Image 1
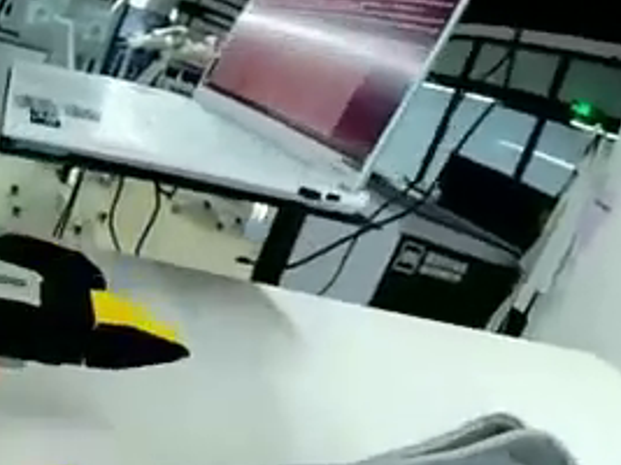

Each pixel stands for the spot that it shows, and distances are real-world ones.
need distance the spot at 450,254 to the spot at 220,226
Approx. 1.70m

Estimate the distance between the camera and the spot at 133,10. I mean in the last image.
Approx. 5.33m

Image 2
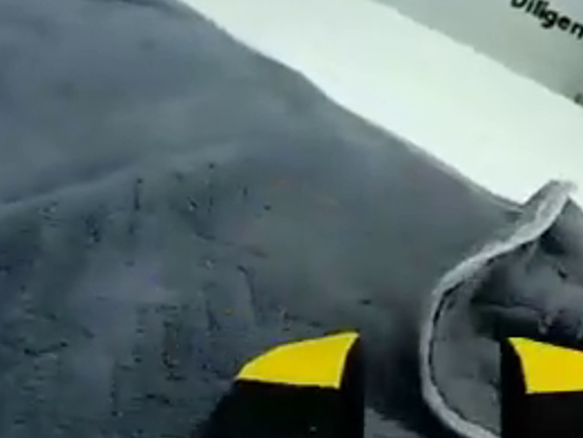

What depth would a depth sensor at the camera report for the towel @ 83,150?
Approx. 0.19m

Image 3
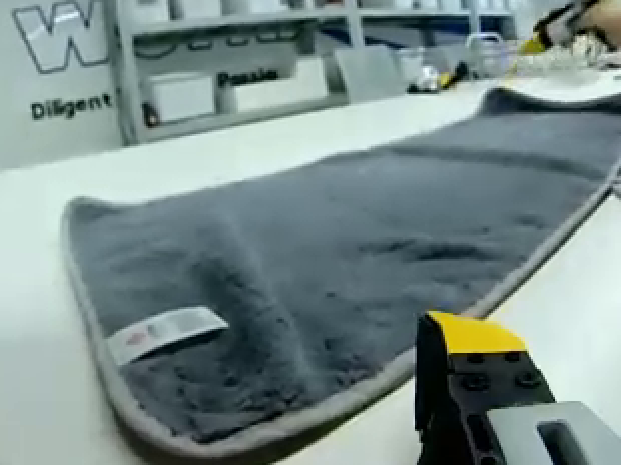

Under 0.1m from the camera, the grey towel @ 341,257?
No

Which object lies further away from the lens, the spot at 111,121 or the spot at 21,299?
The spot at 111,121

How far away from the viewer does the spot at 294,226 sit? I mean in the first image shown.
Approx. 0.57m

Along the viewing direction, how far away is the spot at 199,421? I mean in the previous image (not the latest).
Approx. 0.12m

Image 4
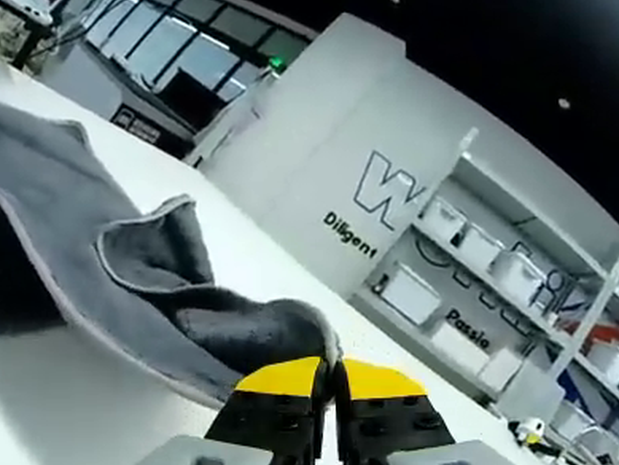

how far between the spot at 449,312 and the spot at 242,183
Approx. 2.03m

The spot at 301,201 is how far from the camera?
Approx. 2.89m

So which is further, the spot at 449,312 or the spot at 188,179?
The spot at 449,312

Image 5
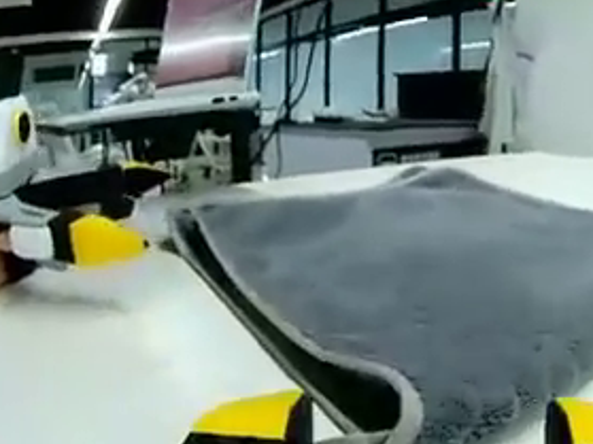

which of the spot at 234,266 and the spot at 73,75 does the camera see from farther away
The spot at 73,75

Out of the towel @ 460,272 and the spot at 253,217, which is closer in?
The towel @ 460,272

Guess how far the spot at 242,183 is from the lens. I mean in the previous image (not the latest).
Approx. 2.79m

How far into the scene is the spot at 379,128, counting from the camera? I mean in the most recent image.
Approx. 2.41m

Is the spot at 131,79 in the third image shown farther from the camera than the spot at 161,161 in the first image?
Yes

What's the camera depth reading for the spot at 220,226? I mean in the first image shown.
Approx. 3.40m

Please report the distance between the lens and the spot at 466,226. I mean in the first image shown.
Approx. 2.59m

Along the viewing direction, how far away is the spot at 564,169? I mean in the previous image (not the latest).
Approx. 2.41m

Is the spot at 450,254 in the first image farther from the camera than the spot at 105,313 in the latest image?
Yes

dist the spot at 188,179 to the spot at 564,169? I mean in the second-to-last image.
Approx. 3.10m

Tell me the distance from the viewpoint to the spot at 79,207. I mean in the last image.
Approx. 0.35m

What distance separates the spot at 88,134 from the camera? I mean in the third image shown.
Approx. 2.40m

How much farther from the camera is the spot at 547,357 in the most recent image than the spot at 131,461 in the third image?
0.04m

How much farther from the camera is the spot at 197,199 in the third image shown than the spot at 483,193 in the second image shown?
0.14m

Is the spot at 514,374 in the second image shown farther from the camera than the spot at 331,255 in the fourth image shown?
No

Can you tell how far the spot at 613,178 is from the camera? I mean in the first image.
Approx. 2.36m

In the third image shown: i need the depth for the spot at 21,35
Approx. 1.96m

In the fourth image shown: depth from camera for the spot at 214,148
Approx. 2.62m

